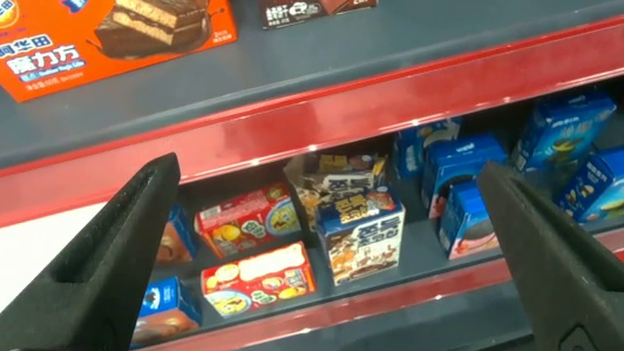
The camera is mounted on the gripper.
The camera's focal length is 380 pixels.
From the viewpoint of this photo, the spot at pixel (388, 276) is 60 cm away.
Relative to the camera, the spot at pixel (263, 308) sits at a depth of 60 cm.
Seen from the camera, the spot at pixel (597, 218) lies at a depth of 61 cm.
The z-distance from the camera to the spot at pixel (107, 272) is 8 cm.
